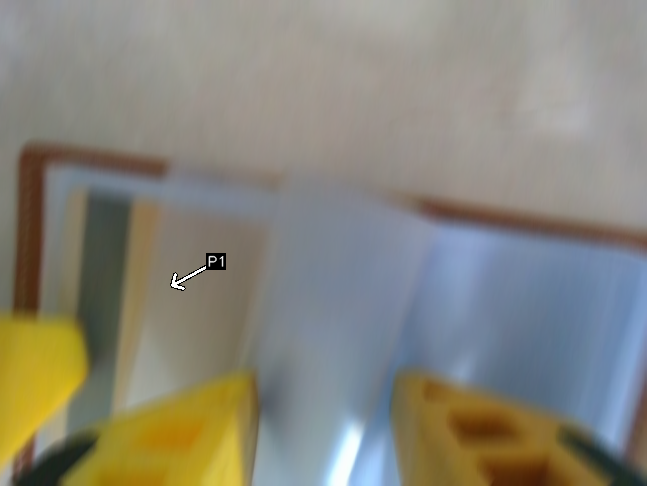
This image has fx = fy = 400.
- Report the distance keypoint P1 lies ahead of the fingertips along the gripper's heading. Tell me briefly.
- 2.1 centimetres or so.
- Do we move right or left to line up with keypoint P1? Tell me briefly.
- Hmm, left.
